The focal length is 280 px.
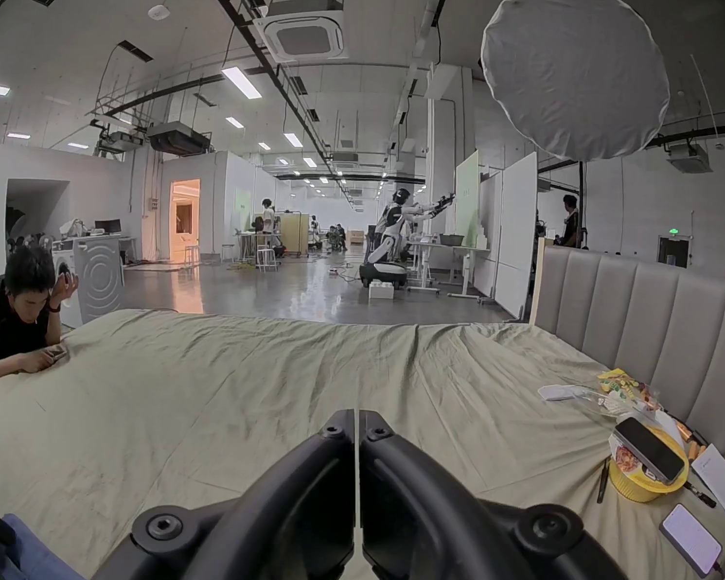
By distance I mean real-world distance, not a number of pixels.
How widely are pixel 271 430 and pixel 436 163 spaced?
6284 millimetres

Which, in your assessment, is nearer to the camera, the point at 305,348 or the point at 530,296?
the point at 305,348

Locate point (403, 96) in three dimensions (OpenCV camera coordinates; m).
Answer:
(1.011, -4.674, 5.588)

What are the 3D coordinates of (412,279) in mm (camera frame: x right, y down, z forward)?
(841, -183, 4635)

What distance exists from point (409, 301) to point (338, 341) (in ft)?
9.029

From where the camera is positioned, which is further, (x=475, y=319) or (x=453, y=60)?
(x=453, y=60)

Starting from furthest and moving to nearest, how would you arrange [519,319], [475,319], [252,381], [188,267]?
[188,267] > [475,319] > [519,319] > [252,381]

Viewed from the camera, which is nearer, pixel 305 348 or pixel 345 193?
pixel 305 348

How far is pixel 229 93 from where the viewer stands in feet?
17.305

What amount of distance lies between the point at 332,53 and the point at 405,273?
329.3cm

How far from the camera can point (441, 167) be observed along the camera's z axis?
221.04 inches

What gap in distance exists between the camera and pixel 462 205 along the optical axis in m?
4.151

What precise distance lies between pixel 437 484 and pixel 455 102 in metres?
7.168

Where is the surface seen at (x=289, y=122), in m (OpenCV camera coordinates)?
(-1.960, -4.538, 6.422)

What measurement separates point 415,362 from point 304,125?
7175mm

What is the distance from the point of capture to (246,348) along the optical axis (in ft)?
2.480

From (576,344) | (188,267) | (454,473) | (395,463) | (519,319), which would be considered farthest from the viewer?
(188,267)

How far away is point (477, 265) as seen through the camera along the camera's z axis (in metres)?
4.159

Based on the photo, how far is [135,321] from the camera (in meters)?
0.876

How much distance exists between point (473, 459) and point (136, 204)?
8356 mm

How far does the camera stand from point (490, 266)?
353.6 centimetres

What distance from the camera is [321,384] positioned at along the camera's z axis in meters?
0.604

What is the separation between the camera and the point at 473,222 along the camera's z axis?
3.677 metres
